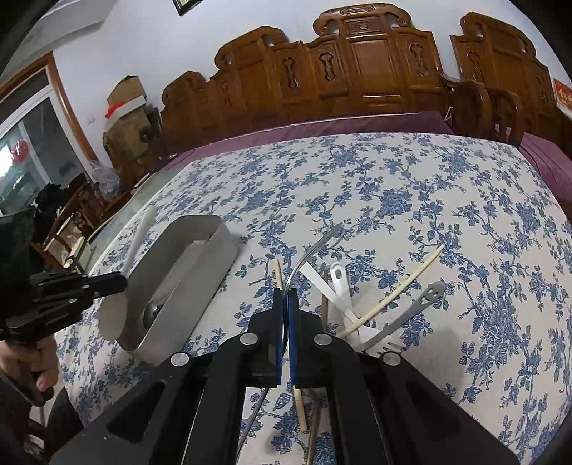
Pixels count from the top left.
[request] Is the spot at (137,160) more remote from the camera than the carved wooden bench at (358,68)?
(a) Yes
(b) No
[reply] a
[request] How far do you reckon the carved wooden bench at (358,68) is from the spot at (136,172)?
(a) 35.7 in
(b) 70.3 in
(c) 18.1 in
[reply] b
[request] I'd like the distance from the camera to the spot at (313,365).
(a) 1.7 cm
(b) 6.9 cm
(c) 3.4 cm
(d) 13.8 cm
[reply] b
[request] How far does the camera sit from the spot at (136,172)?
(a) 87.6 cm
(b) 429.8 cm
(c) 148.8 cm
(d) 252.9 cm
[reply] c
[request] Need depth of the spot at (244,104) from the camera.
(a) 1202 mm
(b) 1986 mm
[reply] a
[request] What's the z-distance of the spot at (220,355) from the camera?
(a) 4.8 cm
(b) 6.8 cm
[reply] b
